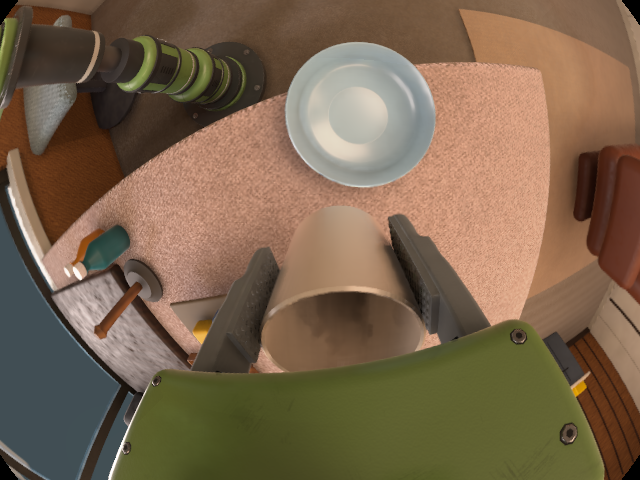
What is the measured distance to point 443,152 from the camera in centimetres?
28.3

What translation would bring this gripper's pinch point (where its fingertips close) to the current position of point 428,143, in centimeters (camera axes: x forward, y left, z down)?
(8.8, -11.9, -11.4)

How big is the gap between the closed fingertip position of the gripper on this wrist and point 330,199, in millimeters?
187

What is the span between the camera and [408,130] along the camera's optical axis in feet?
0.85

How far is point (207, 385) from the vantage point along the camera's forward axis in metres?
0.05

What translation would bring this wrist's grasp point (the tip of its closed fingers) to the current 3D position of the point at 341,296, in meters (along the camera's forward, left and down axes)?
(0.030, -0.010, 0.042)

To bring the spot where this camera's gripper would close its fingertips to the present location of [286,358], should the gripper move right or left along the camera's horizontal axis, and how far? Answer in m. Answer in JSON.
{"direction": "left", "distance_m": 0.025}

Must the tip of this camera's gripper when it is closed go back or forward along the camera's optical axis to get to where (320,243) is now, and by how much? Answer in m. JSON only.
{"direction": "back", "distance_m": 0.036}

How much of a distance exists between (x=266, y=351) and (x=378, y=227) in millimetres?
97

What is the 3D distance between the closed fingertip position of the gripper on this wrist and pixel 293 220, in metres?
0.20

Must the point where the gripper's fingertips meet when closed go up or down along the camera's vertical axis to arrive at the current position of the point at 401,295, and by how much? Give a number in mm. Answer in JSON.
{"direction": "down", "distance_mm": 19}

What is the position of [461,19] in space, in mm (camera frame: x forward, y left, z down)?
(604, -688, -1072)

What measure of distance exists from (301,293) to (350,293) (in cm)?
10.4

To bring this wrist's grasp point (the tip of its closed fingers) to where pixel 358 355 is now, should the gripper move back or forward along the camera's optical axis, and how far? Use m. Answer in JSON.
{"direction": "back", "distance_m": 0.019}

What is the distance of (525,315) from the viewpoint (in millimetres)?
1496

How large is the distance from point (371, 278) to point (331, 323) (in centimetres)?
8.2

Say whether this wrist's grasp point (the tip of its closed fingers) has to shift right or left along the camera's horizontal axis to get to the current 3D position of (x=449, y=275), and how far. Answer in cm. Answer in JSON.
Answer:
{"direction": "right", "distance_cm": 3.9}

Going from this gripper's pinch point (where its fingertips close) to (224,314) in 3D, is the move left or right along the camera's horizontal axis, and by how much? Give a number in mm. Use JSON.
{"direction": "left", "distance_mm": 48}

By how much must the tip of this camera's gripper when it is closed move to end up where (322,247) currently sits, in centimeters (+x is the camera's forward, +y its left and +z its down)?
(-4.1, 0.6, 0.2)

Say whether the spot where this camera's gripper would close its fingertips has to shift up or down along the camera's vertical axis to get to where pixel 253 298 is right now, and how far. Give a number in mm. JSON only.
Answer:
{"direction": "down", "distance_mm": 26}
